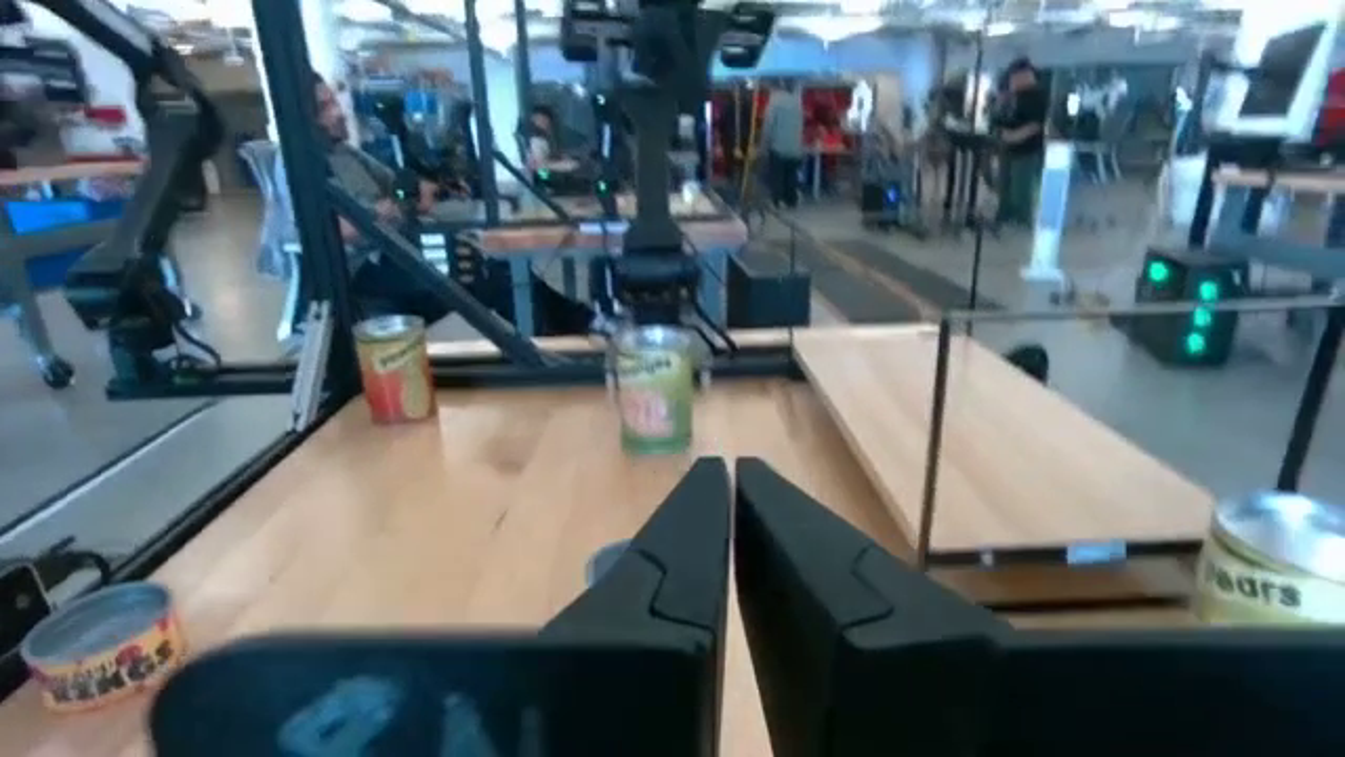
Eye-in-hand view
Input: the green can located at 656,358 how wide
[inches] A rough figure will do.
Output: I'd estimate 3 in.
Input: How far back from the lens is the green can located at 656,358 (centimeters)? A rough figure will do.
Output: I'd say 59 cm.
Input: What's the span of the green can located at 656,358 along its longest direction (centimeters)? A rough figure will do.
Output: Around 11 cm long.
